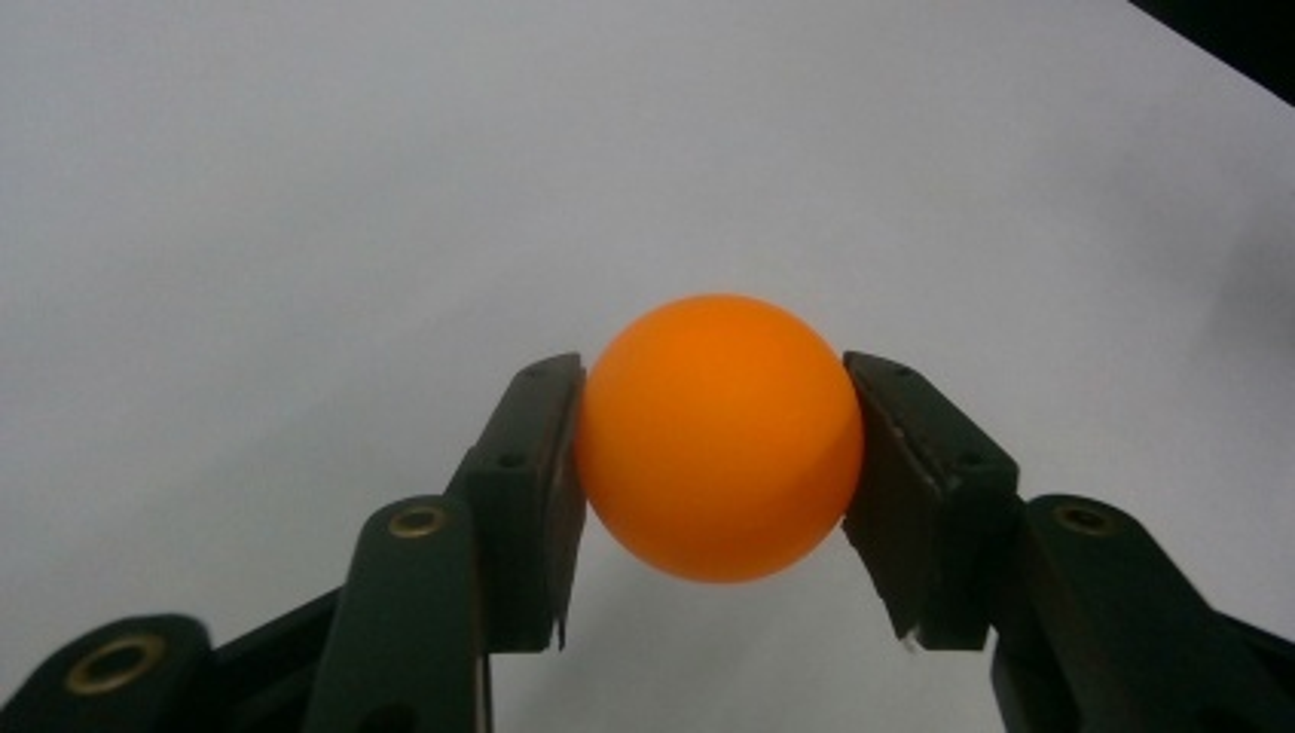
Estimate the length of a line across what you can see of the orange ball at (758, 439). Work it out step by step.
Real span ≈ 3.5 cm
Endpoints: (575, 439), (862, 439)
Span in pixels = 862 - 575 = 287 px
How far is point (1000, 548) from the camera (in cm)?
6.9
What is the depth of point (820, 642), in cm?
17.0
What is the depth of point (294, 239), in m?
0.188
